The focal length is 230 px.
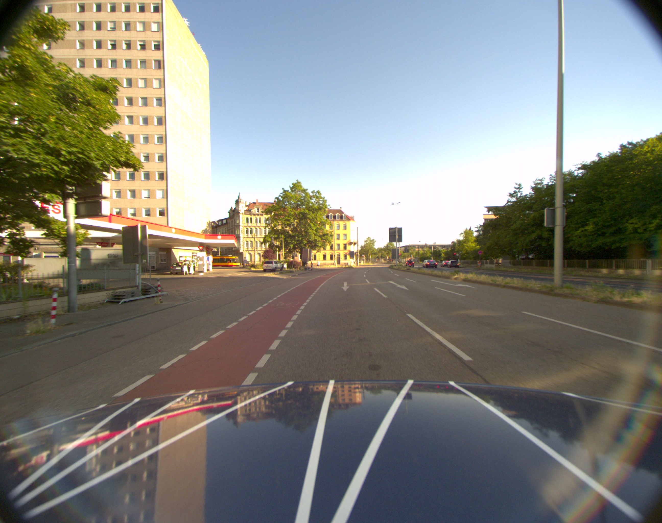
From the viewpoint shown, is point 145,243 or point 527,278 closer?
point 145,243

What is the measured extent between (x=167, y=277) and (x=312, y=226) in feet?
81.7

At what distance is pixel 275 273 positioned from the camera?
26725 mm

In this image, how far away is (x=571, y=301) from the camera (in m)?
7.97

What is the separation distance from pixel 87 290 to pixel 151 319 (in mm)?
6206

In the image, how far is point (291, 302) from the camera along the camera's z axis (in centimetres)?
962

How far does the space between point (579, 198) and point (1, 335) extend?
122 ft

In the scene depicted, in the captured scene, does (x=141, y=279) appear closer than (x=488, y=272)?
Yes

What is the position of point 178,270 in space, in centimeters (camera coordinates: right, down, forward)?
(-1668, 71, 2515)

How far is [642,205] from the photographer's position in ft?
57.3

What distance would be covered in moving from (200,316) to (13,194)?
17.4 feet

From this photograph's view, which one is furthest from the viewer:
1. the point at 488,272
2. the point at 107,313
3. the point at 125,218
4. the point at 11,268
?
the point at 488,272

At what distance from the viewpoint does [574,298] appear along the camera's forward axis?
318 inches

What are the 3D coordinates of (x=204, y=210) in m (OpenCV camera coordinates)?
(-24.71, -10.32, 45.01)

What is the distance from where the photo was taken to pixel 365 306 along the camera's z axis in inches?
331

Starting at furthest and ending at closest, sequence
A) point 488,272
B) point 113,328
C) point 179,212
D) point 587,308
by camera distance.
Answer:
point 179,212
point 488,272
point 587,308
point 113,328

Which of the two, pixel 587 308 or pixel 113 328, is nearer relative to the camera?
pixel 113 328

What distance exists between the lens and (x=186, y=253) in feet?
129

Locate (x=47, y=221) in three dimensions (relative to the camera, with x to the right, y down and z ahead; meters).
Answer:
(-10.17, -1.54, 8.30)

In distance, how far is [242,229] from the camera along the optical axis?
75.4 metres

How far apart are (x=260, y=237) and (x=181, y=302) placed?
227ft

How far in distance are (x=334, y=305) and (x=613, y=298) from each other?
876 cm

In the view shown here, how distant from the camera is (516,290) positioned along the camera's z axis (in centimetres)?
1037
